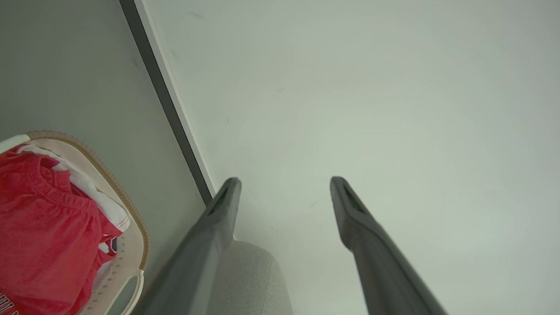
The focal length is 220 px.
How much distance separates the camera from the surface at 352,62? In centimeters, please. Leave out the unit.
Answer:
55.9
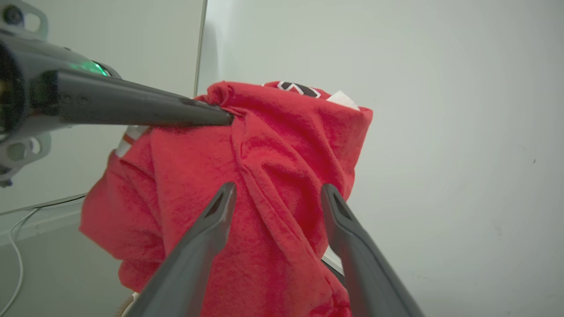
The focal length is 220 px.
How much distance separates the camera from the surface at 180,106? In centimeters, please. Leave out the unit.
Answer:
9.4
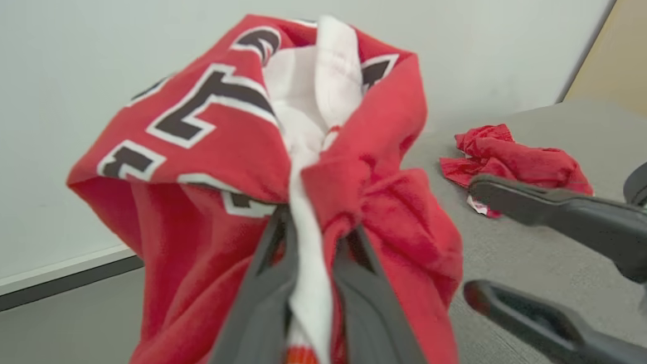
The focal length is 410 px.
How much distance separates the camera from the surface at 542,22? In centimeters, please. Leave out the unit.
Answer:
124.2
